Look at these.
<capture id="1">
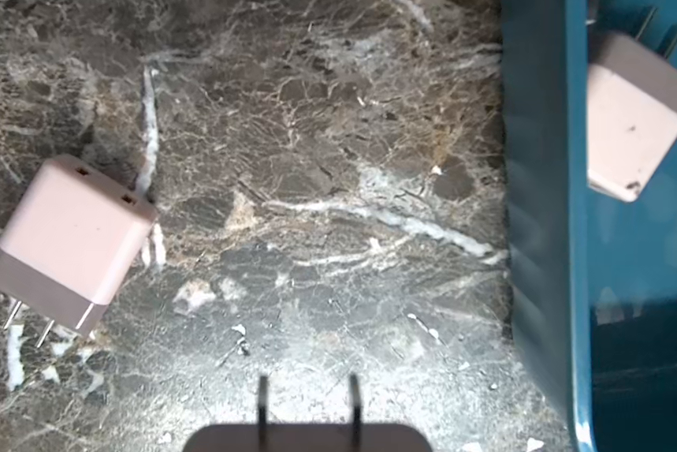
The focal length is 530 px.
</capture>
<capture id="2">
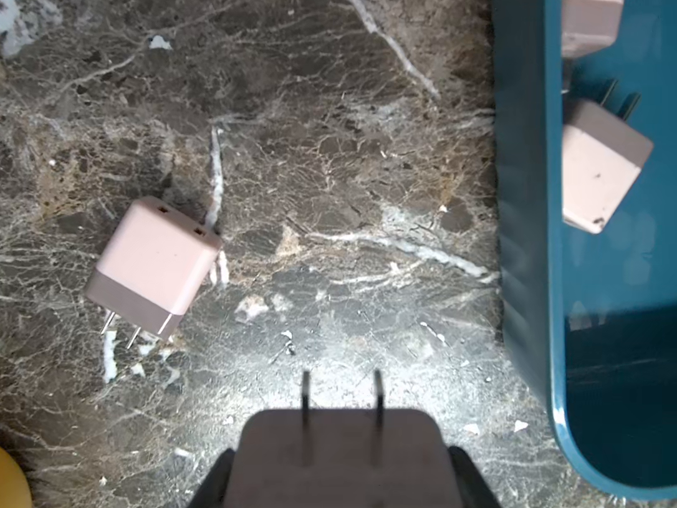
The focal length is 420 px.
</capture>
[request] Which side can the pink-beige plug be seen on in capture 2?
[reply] Left
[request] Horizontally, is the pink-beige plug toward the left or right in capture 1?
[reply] Left
